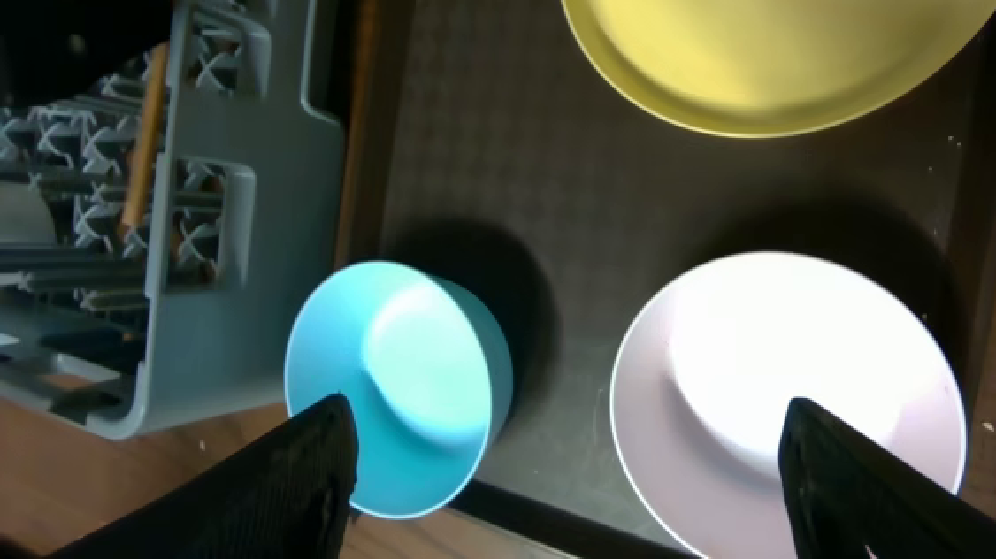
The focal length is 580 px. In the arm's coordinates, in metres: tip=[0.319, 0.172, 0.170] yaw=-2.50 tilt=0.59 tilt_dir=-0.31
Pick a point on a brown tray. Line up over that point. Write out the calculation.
Brown tray: pixel (533, 190)
Spot straight below the gripper: (705, 332)
Error right in the picture: about -0.086 m
Error up in the picture: about 0.068 m
Picture right, in the arm's axes = (cos(yaw), sin(yaw)) = (cos(-2.50), sin(-2.50)) = (-0.801, -0.598)
Picture up, in the arm's axes = (-sin(yaw), cos(yaw)) = (0.598, -0.801)
Move = error right * picture right + error up * picture up = -0.086 * (-0.801, -0.598) + 0.068 * (0.598, -0.801) = (0.110, -0.003) m
Goal = tip + move = (0.319, 0.172) + (0.110, -0.003) = (0.429, 0.169) m
Distance to move = sqrt(0.110^2 + (-0.003)^2) = 0.110 m
Lined up before moving (within 0.02 m)? 0.110 >= 0.02, so no
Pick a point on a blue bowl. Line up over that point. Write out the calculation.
Blue bowl: pixel (398, 345)
Spot straight below the gripper: (705, 332)
Error right in the picture: about -0.165 m
Error up in the picture: about -0.015 m
Picture right, in the arm's axes = (cos(yaw), sin(yaw)) = (cos(-2.50), sin(-2.50)) = (-0.801, -0.598)
Picture up, in the arm's axes = (-sin(yaw), cos(yaw)) = (0.598, -0.801)
Move = error right * picture right + error up * picture up = -0.165 * (-0.801, -0.598) + (-0.015) * (0.598, -0.801) = (0.123, 0.111) m
Goal = tip + move = (0.319, 0.172) + (0.123, 0.111) = (0.442, 0.283) m
Distance to move = sqrt(0.123^2 + 0.111^2) = 0.166 m
Lined up before moving (within 0.02 m)? 0.166 >= 0.02, so no
